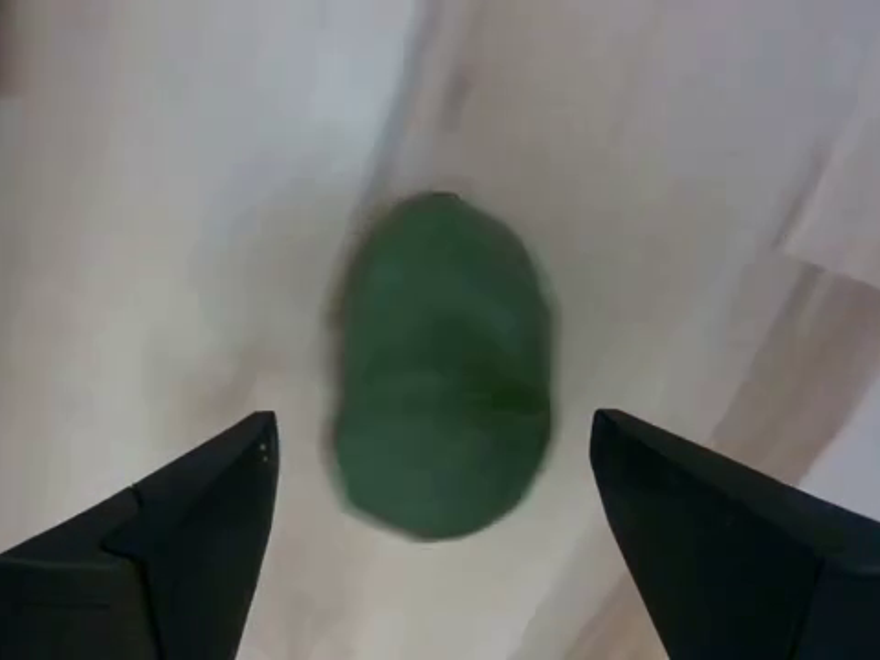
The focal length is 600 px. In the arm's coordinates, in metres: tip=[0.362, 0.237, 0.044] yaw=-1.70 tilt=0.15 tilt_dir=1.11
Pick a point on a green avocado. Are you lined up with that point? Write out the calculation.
Green avocado: pixel (444, 369)
Going straight down, the gripper lands at: (434, 438)
Offset right in the picture ~ 0.001 m
Offset up in the picture ~ 0.013 m
Picture right, in the arm's axes = (cos(yaw), sin(yaw)) = (cos(-1.70), sin(-1.70)) = (-0.129, -0.992)
Picture up, in the arm's axes = (-sin(yaw), cos(yaw)) = (0.992, -0.129)
Move = offset right * picture right + offset up * picture up = 0.001 * (-0.129, -0.992) + 0.013 * (0.992, -0.129) = (0.013, -0.003) m
New position = tip + move = (0.362, 0.237) + (0.013, -0.003) = (0.375, 0.234) m
Length of the move = sqrt(0.013**2 + (-0.003)**2) = 0.013 m
Lined up (within 0.02 m)? 0.013 < 0.02, so yes
